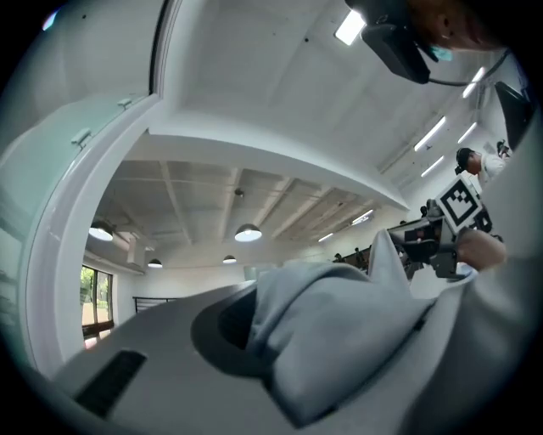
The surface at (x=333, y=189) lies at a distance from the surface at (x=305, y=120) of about 287cm.
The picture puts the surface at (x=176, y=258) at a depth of 467cm.
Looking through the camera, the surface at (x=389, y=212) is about 515cm away.
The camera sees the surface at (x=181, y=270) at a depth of 461cm.
